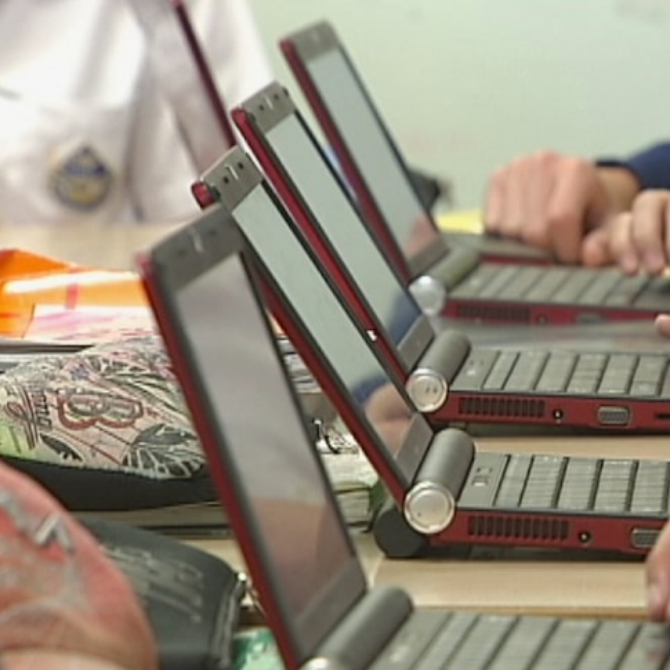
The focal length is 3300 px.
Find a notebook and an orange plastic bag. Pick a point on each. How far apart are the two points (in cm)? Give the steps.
Notebook: pixel (451, 456), depth ≈ 158.8 cm
Orange plastic bag: pixel (31, 289), depth ≈ 186.2 cm
Difference in the image plane ≈ 25.7 cm
Depth difference = 186.2 − 158.8 = 27.4 cm
Distance = √(difference in the image plane² + depth difference²) = √(25.7² + 27.4²) = 37.6 cm
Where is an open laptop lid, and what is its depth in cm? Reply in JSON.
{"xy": [323, 329], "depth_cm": 155.4}
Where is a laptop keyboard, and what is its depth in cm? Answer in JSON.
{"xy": [609, 482], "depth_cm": 157.2}
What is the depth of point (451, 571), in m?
1.513
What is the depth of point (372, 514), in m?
1.548
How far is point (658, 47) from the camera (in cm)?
349.5
